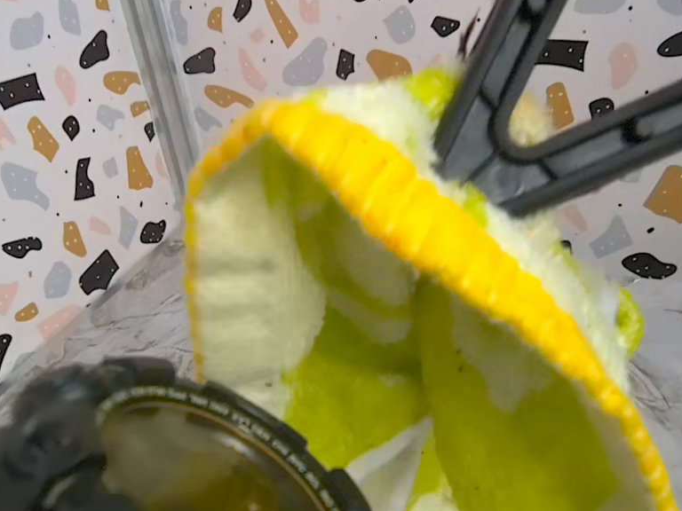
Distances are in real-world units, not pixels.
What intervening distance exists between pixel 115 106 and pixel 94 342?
0.260 metres

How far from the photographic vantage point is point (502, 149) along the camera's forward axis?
102mm

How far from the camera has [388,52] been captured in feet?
2.071

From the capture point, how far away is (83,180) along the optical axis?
0.650 metres

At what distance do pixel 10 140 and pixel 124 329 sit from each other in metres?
0.196

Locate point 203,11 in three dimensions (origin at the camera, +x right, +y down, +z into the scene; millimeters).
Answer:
(-152, -247, 684)

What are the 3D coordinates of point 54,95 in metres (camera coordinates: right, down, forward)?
(-0.287, -0.147, 0.609)

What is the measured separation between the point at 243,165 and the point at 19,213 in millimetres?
574

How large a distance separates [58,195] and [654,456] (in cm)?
63.9

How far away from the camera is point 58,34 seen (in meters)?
0.609

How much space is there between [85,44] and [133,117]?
0.091 metres

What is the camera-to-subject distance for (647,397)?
431mm

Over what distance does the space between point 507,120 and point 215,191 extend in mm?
49

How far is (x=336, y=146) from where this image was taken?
8.4 cm

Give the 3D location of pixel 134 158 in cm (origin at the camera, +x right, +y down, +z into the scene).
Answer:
(-24.5, -10.4, 71.5)

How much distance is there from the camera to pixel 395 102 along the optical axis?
9.9 cm

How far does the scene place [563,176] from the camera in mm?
102

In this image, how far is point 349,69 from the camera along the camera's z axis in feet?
2.142
